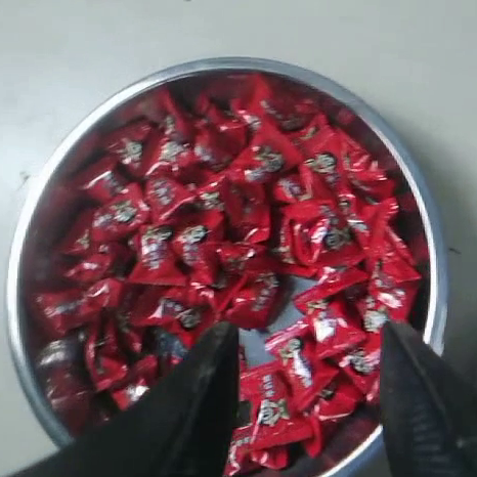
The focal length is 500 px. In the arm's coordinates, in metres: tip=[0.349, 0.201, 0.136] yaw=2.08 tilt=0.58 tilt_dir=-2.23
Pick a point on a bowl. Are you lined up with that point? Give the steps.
Bowl: at (49, 207)
Where the gripper would land: (372, 336)
Gap right in the image ≈ -0.182 m
Gap up in the image ≈ 0.068 m
Image right, in the arm's axes = (cos(yaw), sin(yaw)) = (cos(2.08), sin(2.08)) = (-0.487, 0.873)
Image up, in the arm's axes = (-sin(yaw), cos(yaw)) = (-0.873, -0.487)
Move = gap right × image right + gap up × image up = -0.182 × (-0.487, 0.873) + 0.068 × (-0.873, -0.487) = (0.029, -0.192) m
Target = tip + move = (0.349, 0.201) + (0.029, -0.192) = (0.378, 0.009) m
Distance to move = √(0.029² + (-0.192)²) = 0.194 m
Lined up (within 0.02 m)? 0.194 ≥ 0.02, so no
